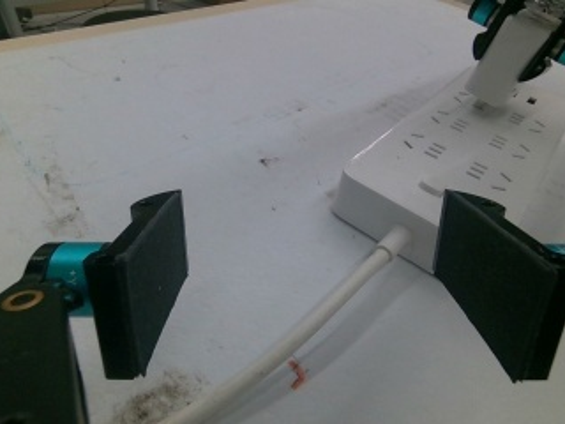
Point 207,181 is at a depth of 230mm.
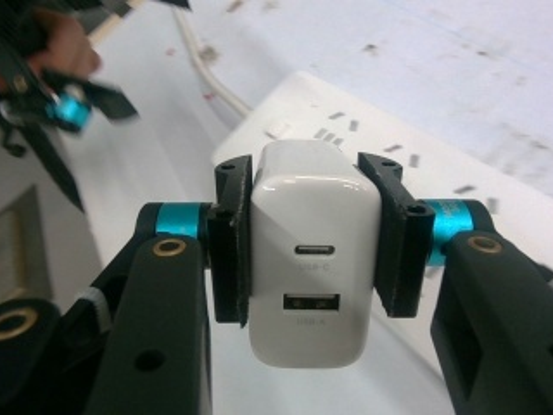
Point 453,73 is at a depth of 238mm.
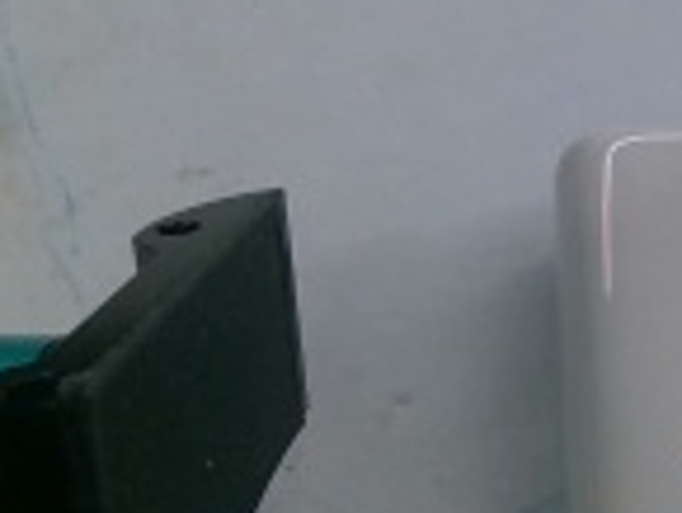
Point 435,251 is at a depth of 136mm.
